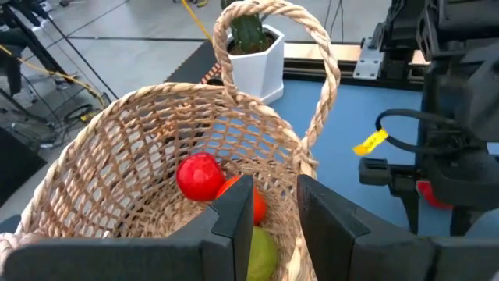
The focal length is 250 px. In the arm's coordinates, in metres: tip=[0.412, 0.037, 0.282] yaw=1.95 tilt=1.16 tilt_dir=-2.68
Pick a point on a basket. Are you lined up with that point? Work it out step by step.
Basket: at (107, 194)
Where the gripper would land, going straight down: (291, 267)
Offset right in the image ≈ -0.270 m
Offset up in the image ≈ 0.156 m
Image right, in the arm's axes = (cos(yaw), sin(yaw)) = (cos(1.95), sin(1.95)) = (-0.370, 0.929)
Image up, in the arm's axes = (-sin(yaw), cos(yaw)) = (-0.929, -0.370)
Move = offset right × image right + offset up × image up = -0.270 × (-0.370, 0.929) + 0.156 × (-0.929, -0.370) = (-0.045, -0.309) m
Goal = tip + move = (0.412, 0.037) + (-0.045, -0.309) = (0.367, -0.272) m
Distance to move = √((-0.045)² + (-0.309)²) = 0.312 m
Lined up (within 0.02 m)? 0.312 ≥ 0.02, so no
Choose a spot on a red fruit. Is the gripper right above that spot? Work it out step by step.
Red fruit: at (199, 176)
Where the gripper would land, going straight down: (291, 267)
Offset right in the image ≈ -0.128 m
Offset up in the image ≈ 0.178 m
Image right, in the arm's axes = (cos(yaw), sin(yaw)) = (cos(1.95), sin(1.95)) = (-0.370, 0.929)
Image up, in the arm's axes = (-sin(yaw), cos(yaw)) = (-0.929, -0.370)
Move = offset right × image right + offset up × image up = -0.128 × (-0.370, 0.929) + 0.178 × (-0.929, -0.370) = (-0.118, -0.185) m
Goal = tip + move = (0.412, 0.037) + (-0.118, -0.185) = (0.294, -0.148) m
Distance to move = √((-0.118)² + (-0.185)²) = 0.219 m
Lined up (within 0.02 m)? 0.219 ≥ 0.02, so no
